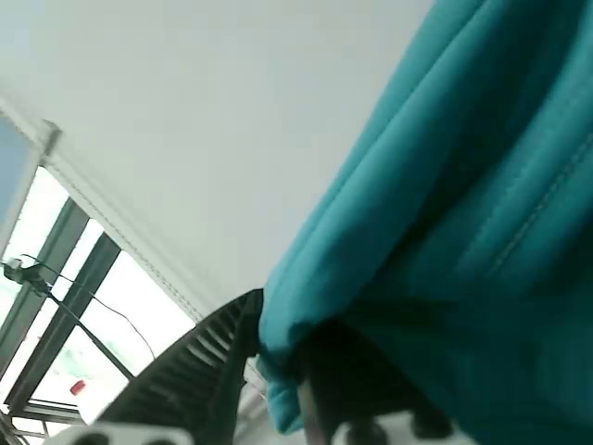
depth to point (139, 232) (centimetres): 75.8
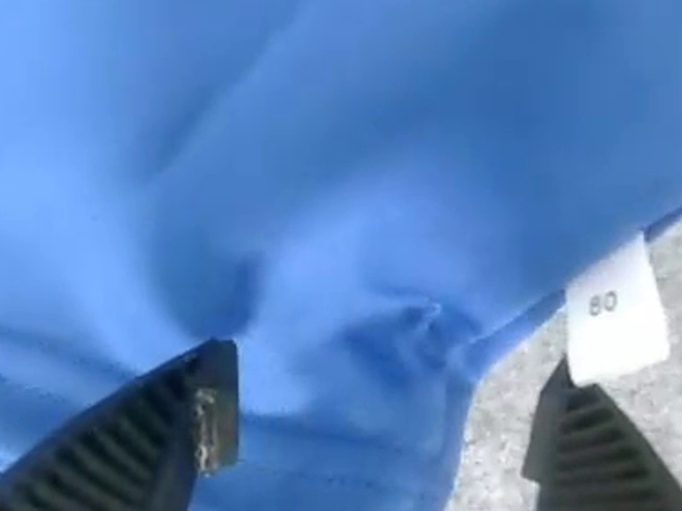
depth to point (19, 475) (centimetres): 9.3
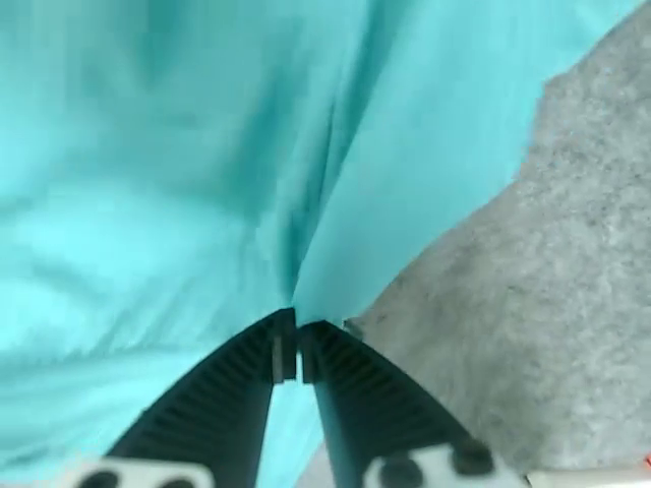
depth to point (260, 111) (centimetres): 14.0
